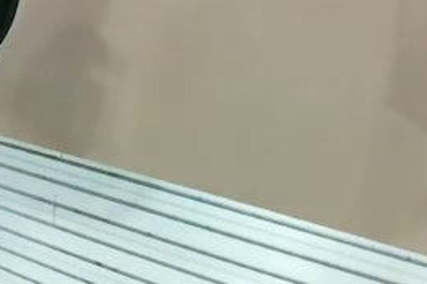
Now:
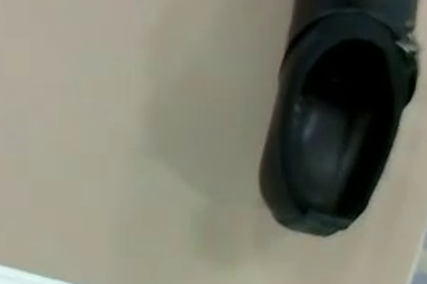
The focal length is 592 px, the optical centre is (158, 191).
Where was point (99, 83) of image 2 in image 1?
[350, 44]
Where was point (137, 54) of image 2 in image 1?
[381, 18]
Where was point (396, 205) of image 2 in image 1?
out of view
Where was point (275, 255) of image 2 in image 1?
out of view
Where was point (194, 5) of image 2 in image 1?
out of view
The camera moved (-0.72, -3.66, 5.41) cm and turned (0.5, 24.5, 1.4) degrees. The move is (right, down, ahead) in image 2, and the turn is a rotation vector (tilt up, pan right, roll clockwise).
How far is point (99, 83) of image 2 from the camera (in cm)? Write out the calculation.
In image 1: (350, 44)
Lens distortion: too large to triangulate
Estimated depth: about 39.9 cm
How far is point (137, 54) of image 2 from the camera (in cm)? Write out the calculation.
In image 1: (381, 18)
Lens distortion: too large to triangulate
Estimated depth: about 39.4 cm
